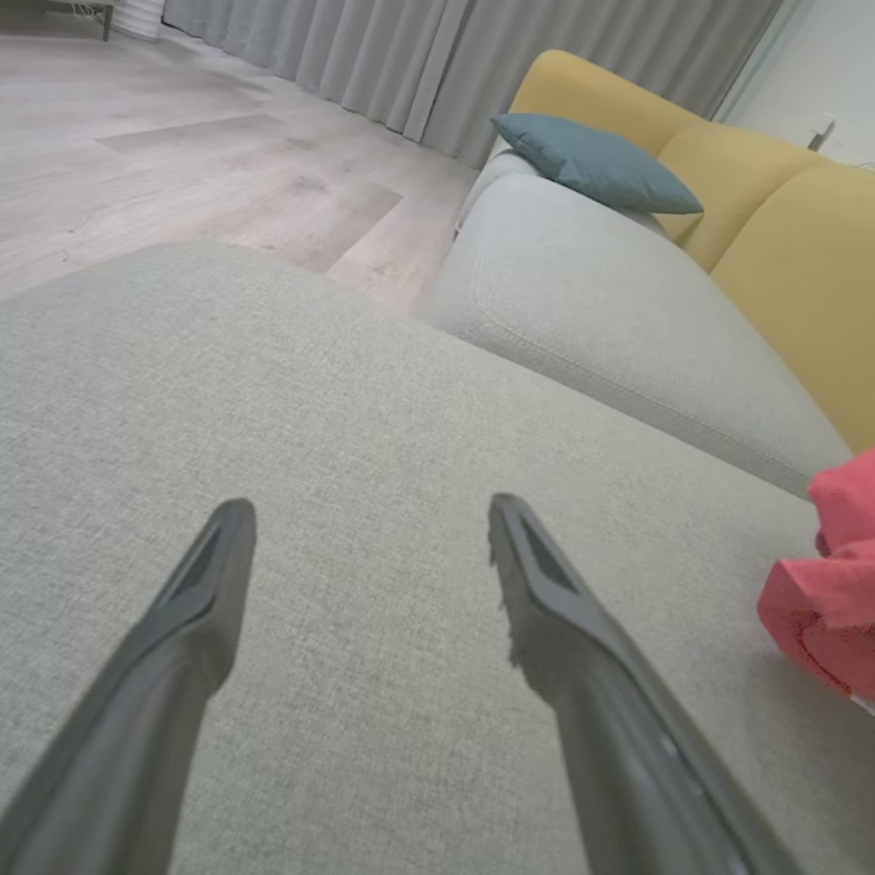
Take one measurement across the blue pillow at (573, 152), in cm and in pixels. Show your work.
Physical size ≈ 64.5 cm
Opposite edges: (495, 116), (700, 211)
Apparent size = √((700 − 495)² + (211 − 116)²) = 226 px
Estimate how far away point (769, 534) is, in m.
0.37
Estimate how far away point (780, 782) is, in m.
0.22
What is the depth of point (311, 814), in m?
0.17
